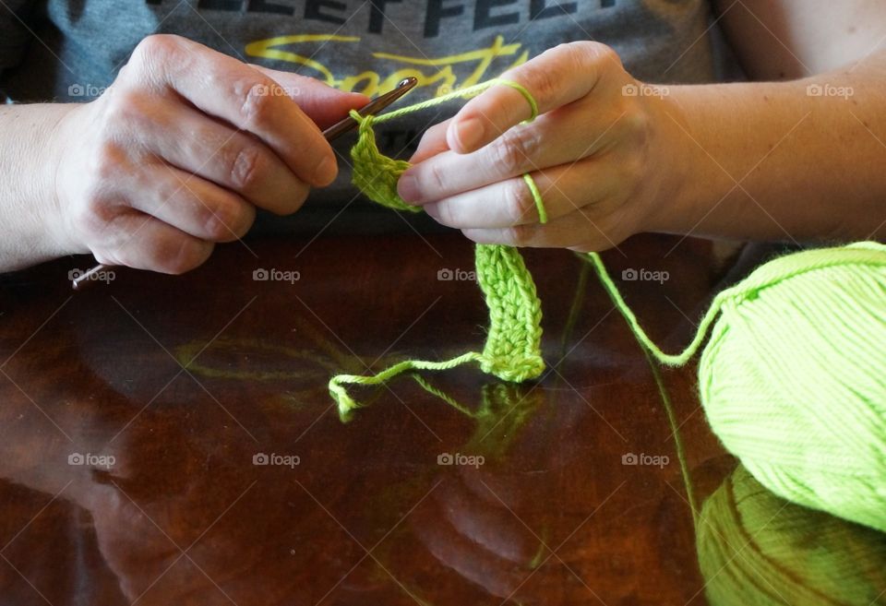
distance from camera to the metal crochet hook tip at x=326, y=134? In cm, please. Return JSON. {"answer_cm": 43.7}
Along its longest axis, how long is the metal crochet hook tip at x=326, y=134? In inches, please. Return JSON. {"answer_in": 5.7}
